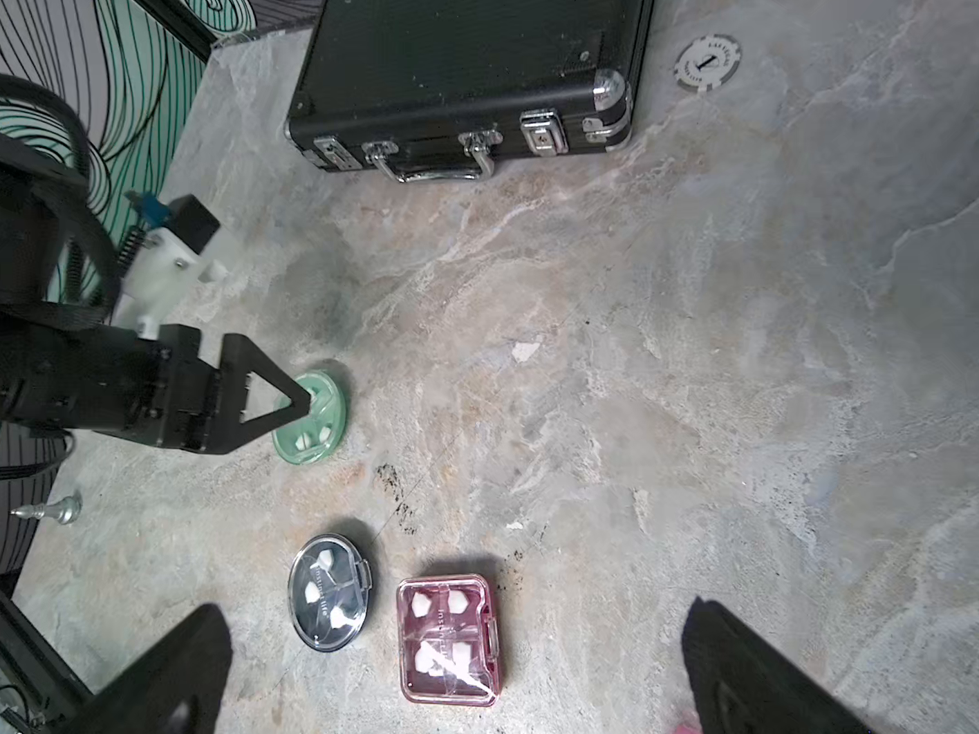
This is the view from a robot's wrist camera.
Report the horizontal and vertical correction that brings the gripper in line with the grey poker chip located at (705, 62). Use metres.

0.183 right; 0.119 up

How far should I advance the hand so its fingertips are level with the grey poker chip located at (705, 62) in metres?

0.322

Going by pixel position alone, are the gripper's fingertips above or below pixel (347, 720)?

above

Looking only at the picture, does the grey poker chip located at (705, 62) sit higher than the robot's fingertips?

yes

